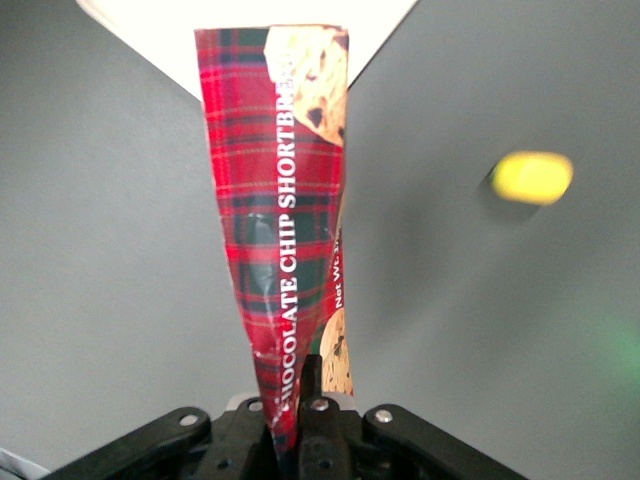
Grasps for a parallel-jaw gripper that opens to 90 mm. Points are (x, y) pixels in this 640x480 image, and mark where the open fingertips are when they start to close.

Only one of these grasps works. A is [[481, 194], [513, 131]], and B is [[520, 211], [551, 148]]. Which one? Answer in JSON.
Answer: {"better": "B", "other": "slips"}

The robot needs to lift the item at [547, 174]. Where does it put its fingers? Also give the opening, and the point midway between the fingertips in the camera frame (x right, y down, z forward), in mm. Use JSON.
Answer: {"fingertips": [[519, 207], [532, 147]], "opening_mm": 66, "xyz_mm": [222, -73, 423]}

